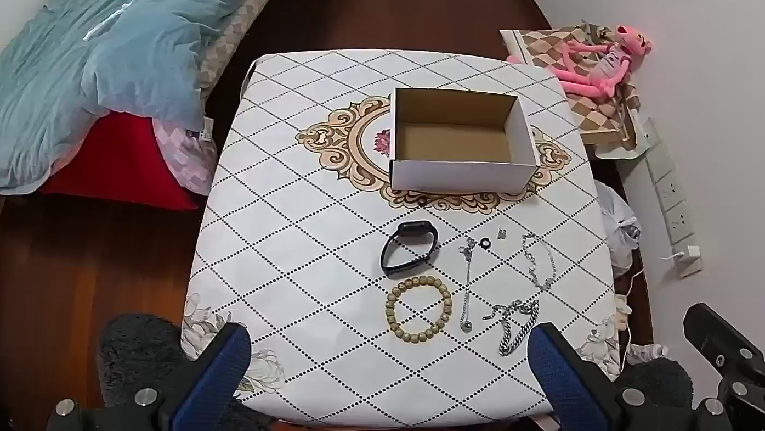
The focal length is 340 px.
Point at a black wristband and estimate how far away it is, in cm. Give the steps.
Position in the image: (413, 227)
Opposite edges: (381, 253), (437, 236)
Size in pixels = √((437 - 381)² + (253 - 236)²) = 59 px
True size ≈ 7.3 cm
Depth = focal length × true size / size in pixels = 340 × 7.3 / 59 = 42.1 cm
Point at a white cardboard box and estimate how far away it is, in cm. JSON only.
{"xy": [453, 140], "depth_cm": 46.5}
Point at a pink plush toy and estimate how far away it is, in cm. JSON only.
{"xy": [621, 58], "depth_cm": 69.5}
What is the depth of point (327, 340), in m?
0.36
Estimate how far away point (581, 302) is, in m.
0.38
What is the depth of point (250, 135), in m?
0.47
